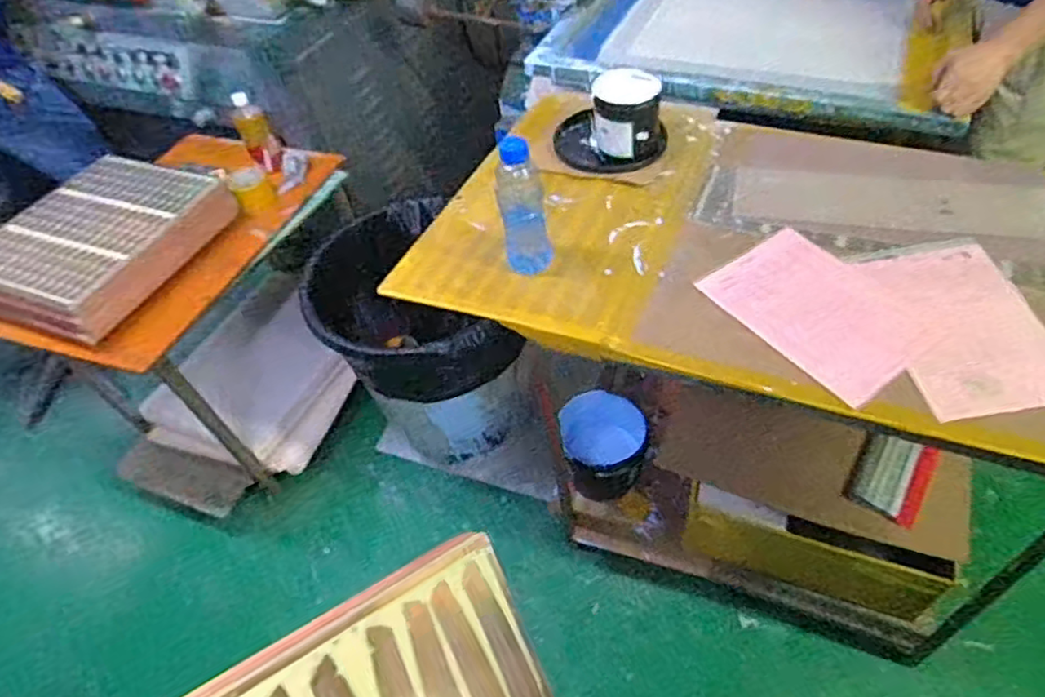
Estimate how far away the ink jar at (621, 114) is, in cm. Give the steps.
Edges: (626, 67), (626, 162)
Actual size ~ 17.2 cm
Size in the image = 162 - 67 = 95 px
Focal length ~ 650 px
Depth = focal length * actual size / size in the image = 650 * 17.2 / 95 = 117.7 cm
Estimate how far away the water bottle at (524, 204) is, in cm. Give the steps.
Edges: (508, 134), (534, 275)
Actual size ~ 21.1 cm
Size in the image = sqrt((534 - 508)**2 + (275 - 134)**2) = 143 px
Depth = focal length * actual size / size in the image = 650 * 21.1 / 143 = 95.9 cm
